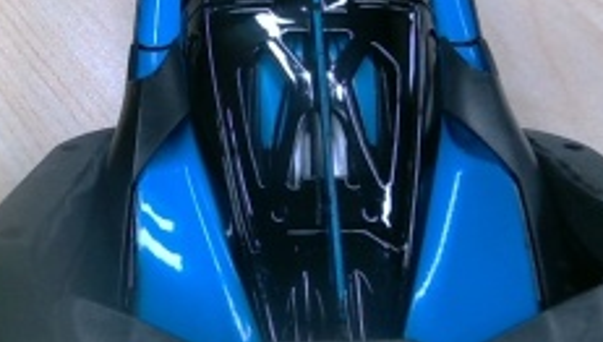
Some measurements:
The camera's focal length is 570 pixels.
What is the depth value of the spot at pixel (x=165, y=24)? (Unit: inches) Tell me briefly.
That's 3.9 in.
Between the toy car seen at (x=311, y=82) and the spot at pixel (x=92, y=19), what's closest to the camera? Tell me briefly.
Closer: the toy car seen at (x=311, y=82)
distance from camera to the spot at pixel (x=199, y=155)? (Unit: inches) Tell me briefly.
That's 3.3 in.
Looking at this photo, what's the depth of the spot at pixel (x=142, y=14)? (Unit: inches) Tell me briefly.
Depth: 4.0 in.
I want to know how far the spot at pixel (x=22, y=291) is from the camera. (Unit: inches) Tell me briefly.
It's roughly 2.4 in from the lens.
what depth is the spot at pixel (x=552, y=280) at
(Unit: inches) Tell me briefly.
2.8 in or so.
